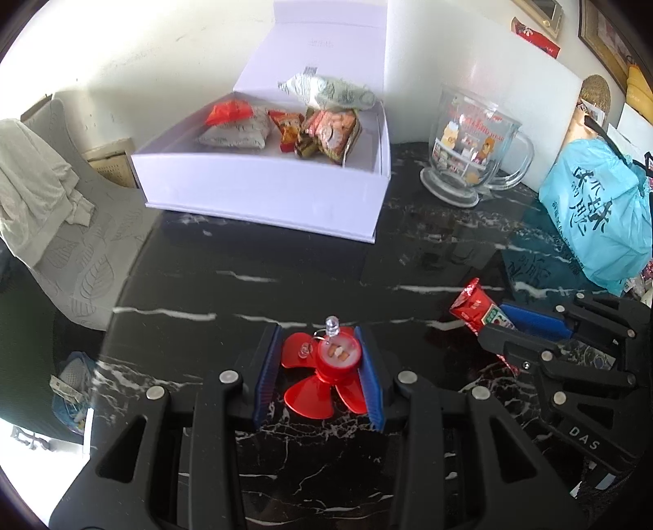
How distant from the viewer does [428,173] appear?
267 millimetres

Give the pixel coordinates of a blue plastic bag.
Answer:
(600, 212)

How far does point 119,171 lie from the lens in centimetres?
63.0

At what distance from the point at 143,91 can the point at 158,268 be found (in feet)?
2.25

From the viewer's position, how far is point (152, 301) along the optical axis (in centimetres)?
14.9

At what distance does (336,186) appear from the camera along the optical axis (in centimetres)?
16.4

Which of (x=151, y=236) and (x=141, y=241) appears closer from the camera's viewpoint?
(x=151, y=236)

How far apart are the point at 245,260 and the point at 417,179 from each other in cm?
21.4

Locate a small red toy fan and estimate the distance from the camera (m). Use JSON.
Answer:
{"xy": [327, 375], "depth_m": 0.100}

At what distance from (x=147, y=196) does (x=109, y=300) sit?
423 mm

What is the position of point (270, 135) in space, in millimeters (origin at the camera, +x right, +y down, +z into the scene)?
(-63, -165, 293)

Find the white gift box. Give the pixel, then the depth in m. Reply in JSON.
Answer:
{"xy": [261, 192], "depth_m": 0.178}

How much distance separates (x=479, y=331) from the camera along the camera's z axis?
12.8 cm

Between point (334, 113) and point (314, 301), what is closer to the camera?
point (314, 301)

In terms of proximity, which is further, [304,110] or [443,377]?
[304,110]

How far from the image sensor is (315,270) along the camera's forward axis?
0.18 meters

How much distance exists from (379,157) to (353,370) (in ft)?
0.63

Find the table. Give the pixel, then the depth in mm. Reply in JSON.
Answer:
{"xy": [172, 285], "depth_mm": 159}

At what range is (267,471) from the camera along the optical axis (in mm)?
93

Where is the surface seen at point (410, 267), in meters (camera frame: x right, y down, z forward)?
(0.070, 0.005, 0.183)

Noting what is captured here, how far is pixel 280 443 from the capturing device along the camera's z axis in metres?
0.10
